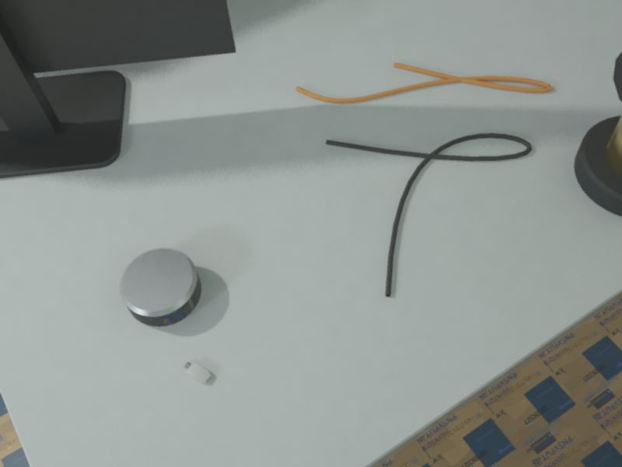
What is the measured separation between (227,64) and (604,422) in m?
1.051

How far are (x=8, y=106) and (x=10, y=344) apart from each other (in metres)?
0.297

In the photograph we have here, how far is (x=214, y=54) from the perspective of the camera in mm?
831

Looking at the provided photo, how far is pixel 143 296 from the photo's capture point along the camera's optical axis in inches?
28.67

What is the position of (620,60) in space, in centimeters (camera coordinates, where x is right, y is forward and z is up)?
(30.3, 66.6, 16.9)

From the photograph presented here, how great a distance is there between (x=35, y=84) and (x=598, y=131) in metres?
0.684

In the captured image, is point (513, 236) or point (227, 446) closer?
point (227, 446)

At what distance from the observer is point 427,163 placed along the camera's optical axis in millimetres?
846

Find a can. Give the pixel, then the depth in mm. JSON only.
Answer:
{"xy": [160, 287], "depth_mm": 733}

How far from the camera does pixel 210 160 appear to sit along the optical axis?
2.848 ft

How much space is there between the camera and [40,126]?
874 millimetres

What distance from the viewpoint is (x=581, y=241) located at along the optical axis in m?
0.775

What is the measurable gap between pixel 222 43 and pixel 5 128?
0.324 meters

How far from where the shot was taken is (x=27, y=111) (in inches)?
33.45

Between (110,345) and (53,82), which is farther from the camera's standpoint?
(53,82)

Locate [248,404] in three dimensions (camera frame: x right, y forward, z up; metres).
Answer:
(-0.064, 0.695, -0.174)

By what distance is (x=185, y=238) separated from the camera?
80.7 centimetres

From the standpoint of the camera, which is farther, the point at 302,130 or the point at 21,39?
the point at 302,130
